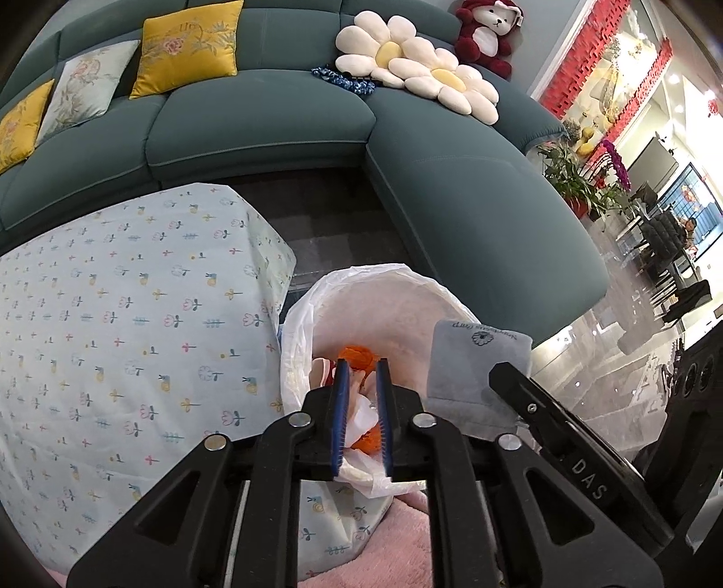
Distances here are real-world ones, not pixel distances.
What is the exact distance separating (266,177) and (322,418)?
1.131 m

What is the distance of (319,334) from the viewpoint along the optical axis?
14.64 inches

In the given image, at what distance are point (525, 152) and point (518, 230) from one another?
0.804m

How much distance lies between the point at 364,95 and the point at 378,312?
33.81 inches

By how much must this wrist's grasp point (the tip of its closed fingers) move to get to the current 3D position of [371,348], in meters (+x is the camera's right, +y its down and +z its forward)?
(0.016, 0.056, 0.330)

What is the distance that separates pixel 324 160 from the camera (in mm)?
824

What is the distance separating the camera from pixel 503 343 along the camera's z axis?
0.160 m

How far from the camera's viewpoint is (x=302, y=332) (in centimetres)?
26.0

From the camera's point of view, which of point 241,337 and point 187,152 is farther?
point 187,152

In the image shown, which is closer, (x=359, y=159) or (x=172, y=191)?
(x=172, y=191)

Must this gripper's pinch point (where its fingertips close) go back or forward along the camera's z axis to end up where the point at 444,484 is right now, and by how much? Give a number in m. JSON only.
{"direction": "back", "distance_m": 0.080}

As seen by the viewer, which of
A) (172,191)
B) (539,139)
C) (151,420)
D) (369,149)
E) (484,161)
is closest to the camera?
(151,420)

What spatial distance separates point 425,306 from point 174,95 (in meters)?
1.035

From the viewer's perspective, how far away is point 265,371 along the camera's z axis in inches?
10.51

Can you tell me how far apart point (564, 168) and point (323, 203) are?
1469 millimetres

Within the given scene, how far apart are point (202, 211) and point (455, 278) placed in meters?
0.485

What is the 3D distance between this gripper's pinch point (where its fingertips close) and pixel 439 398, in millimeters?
70

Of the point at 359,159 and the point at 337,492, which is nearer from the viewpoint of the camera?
the point at 337,492

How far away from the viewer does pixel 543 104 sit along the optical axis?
1114mm

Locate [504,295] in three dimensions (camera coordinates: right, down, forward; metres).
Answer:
(0.282, 0.003, 0.504)

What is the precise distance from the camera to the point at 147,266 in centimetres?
28.2

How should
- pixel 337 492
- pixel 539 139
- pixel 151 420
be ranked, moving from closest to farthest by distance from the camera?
pixel 151 420 → pixel 337 492 → pixel 539 139

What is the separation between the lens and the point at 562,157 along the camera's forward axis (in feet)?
3.989

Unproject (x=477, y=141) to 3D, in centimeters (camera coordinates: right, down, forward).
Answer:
(38.6, -50.7, 77.4)

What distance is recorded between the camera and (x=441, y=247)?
22.99 inches

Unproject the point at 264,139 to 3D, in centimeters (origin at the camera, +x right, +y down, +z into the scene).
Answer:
(-27.3, -43.0, 65.8)

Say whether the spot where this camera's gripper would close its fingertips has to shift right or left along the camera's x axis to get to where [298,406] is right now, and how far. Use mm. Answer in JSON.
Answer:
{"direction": "left", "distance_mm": 57}
